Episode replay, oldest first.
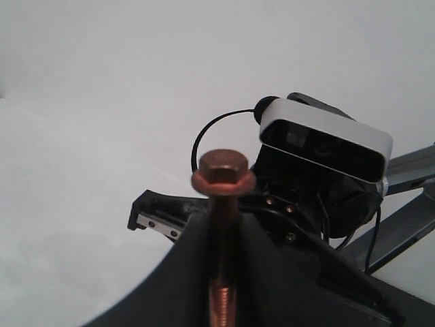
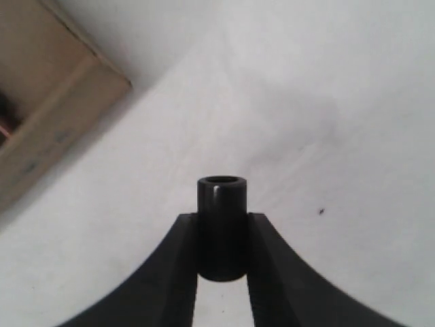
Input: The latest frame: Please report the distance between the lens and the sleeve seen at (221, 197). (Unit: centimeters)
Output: 10.8
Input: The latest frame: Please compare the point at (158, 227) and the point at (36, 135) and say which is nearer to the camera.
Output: point at (36, 135)
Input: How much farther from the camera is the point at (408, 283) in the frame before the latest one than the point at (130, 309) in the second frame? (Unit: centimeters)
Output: 71.3
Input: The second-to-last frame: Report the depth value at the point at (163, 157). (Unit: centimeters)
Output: 76.5
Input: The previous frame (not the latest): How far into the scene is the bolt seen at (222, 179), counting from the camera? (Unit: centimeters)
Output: 9.4
